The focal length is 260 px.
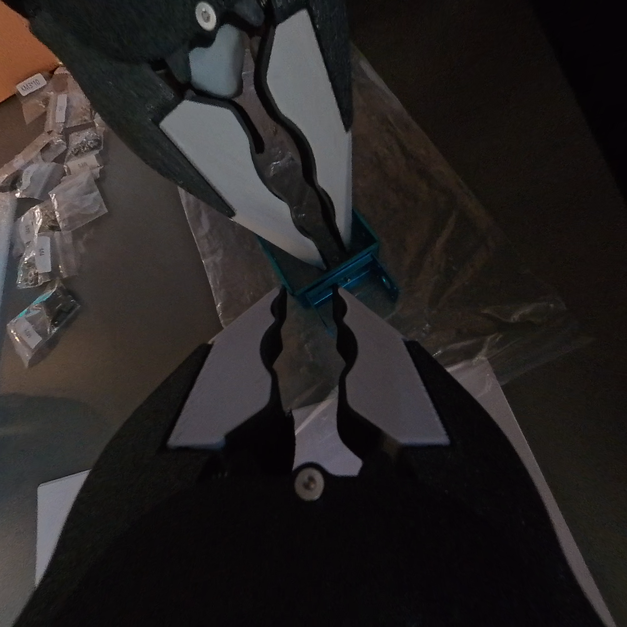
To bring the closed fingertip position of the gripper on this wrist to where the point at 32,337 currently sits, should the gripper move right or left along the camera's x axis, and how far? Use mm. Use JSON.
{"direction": "left", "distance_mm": 213}

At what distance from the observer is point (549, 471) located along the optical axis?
0.121 m

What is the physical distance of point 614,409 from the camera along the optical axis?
0.401 ft

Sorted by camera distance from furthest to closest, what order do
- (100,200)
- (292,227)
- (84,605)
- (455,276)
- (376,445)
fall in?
(100,200) → (455,276) → (292,227) → (376,445) → (84,605)

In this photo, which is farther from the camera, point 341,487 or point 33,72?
point 33,72

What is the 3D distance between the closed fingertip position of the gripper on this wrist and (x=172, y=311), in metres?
0.106

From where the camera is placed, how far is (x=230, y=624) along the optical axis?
3.7 cm

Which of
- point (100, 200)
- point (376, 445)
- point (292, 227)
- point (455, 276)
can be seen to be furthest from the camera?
point (100, 200)

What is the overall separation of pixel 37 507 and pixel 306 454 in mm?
182

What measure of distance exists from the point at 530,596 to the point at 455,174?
7.52 inches

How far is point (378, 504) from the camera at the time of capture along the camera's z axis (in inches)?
1.92

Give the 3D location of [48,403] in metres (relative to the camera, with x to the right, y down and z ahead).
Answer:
(-0.189, 0.064, 0.187)

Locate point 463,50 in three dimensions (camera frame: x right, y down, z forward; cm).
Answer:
(10.8, -18.8, 18.8)

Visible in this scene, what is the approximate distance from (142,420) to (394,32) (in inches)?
11.92

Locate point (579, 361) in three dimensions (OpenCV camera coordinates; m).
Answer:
(0.131, 0.024, 0.129)

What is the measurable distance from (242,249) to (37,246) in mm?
174

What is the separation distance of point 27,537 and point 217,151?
10.10 inches

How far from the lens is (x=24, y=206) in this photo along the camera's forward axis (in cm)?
24.6

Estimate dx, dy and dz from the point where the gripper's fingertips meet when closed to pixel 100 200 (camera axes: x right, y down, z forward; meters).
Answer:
(-0.182, -0.082, 0.072)

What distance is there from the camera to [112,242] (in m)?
0.213

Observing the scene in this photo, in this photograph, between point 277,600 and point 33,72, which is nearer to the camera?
point 277,600

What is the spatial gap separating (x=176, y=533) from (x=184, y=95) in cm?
13.0

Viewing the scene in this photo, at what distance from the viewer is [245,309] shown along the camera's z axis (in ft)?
0.572

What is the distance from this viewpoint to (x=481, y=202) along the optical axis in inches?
6.26

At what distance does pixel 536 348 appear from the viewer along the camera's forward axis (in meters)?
0.135

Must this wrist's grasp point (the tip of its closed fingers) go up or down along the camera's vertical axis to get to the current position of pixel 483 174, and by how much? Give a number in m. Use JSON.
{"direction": "up", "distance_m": 0.072}

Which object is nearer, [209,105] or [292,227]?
[209,105]
